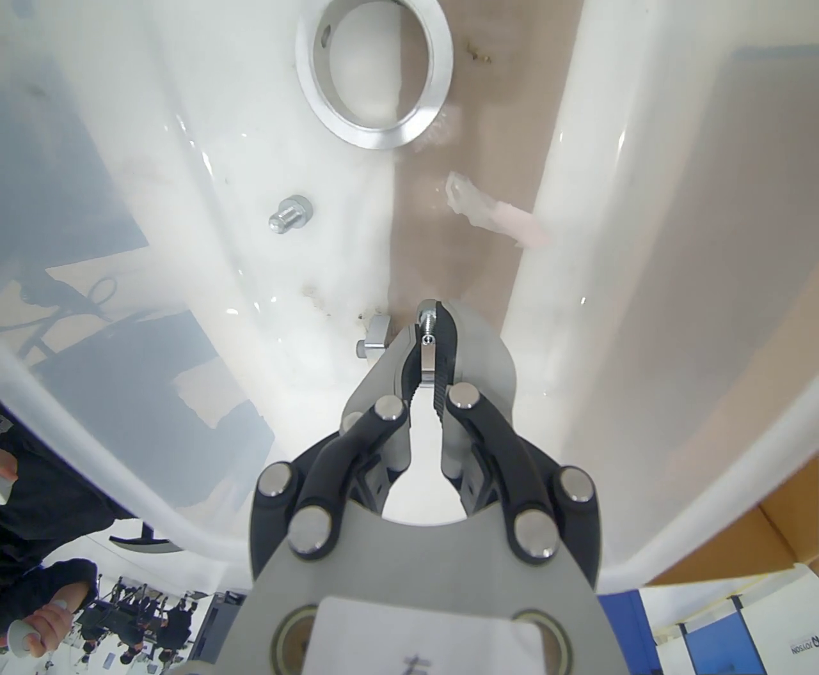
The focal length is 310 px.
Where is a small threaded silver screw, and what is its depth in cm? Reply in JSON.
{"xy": [426, 317], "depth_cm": 12.4}
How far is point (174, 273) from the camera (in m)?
0.15
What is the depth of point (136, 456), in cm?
10.4
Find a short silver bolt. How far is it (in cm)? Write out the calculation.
Pixel: (291, 213)
Edges: (282, 200), (297, 228)
Apparent size = √((297 − 282)² + (228 − 200)²) = 32 px
Actual size ≈ 1.3 cm
Distance from the camera = focal length × actual size / apparent size = 310 × 1.3 / 32 = 12.6 cm
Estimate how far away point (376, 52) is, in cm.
10.1
